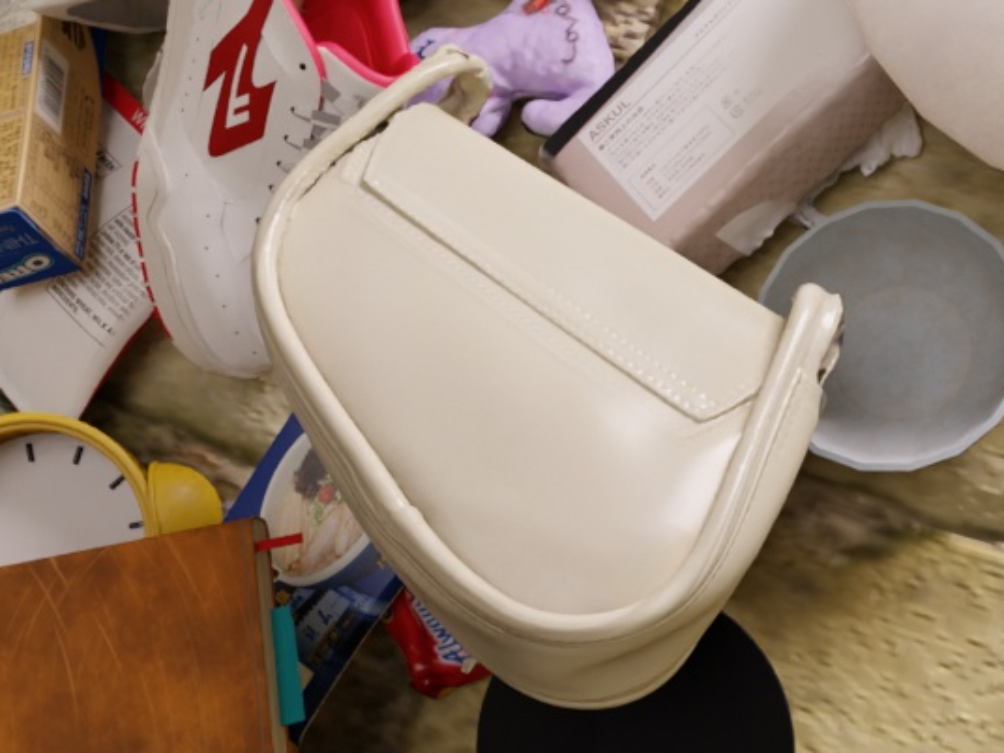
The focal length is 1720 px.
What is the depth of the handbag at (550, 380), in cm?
64.6
